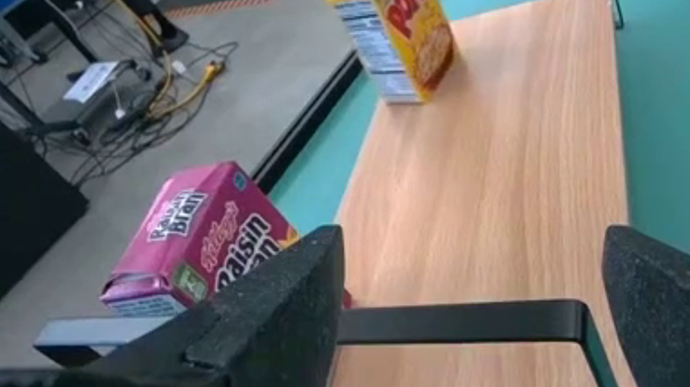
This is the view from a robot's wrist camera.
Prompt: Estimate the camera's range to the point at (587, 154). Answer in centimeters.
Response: 34.2

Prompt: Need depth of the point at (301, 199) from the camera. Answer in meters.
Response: 0.514

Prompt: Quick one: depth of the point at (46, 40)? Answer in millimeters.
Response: 4262

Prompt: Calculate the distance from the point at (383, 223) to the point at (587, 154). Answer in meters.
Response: 0.138

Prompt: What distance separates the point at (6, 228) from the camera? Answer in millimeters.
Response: 2455

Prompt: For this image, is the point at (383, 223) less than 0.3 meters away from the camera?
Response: no

